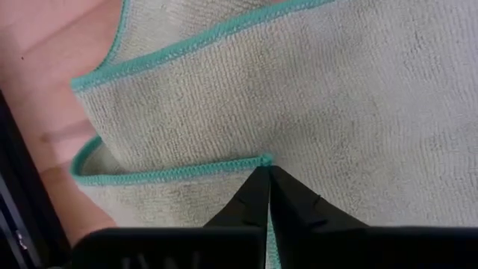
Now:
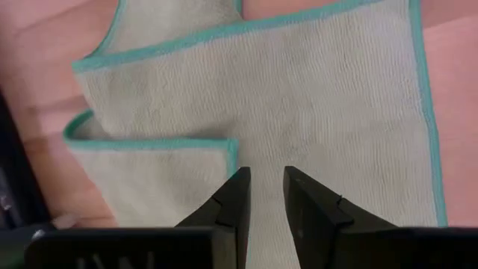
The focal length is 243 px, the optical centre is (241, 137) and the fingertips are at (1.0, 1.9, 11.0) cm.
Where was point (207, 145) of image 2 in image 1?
[234, 167]
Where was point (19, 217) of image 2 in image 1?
[38, 259]
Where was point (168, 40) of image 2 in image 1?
[181, 40]
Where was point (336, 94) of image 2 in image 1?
[408, 86]
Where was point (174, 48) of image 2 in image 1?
[188, 49]
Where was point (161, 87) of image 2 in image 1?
[177, 99]
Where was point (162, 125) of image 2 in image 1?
[182, 147]
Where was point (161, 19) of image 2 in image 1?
[171, 16]
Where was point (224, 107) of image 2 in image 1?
[258, 117]
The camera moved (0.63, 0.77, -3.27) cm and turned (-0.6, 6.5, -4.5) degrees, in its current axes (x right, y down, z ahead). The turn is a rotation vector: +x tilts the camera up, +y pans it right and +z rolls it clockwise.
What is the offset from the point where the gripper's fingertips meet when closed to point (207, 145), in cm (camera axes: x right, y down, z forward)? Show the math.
Match in image 1: (234, 167)
Lens distortion: small
Without the rotation = (234, 167) rotated by (0.6, -6.5, 4.5) degrees = (204, 163)
Disparity in y = 163 - 145 = 18 px
Pixels from centre = 163 - 137 = 26 px
Depth = (focal length · move down - pixels from centre · move ahead) / disparity = (243 · 0.77 - 26 · (-3.27)) / 18 = (187.11 - (-85.02)) / 18 = 272.13 / 18 = 15.1 cm
Right of the camera = (x - centre x) · depth / focal length = (207 - 241) · 15.1 / 243 = -2.1 cm
Down from the camera = (y - centre y) · depth / focal length = (145 - 137) · 15.1 / 243 = 0.5 cm
Offset = (right, down, depth) - fingertips = (-2.1, 0.5, 15.1) - (1.0, 1.9, 11.0) = (-3.1, -1.4, 4.1) cm
If I closed now, would that point be between the fingertips? no
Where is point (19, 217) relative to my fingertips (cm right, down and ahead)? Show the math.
Match in image 1: (38, 259)
Lens distortion: small
Without the rotation = (38, 259) rotated by (0.6, -6.5, 4.5) degrees = (-23, 250)
Disparity in x = -23 - 19 = -42 px
Pixels from centre = -23 - 241 = -264 px
Depth = (focal length · move right - pixels from centre · move ahead) / disparity = (243 · 0.63 - (-264) · (-3.27)) / (-42) = (153.09 - 863.28) / (-42) = -710.19 / (-42) = 16.9 cm
Right of the camera ≈ -15.6 cm
Down from the camera ≈ 5.7 cm
Offset = (right, down, depth) - fingertips = (-15.6, 5.7, 16.9) - (1.0, 1.9, 11.0) = (-16.6, 3.8, 5.9) cm
If I closed now, would that point be between the fingertips? no
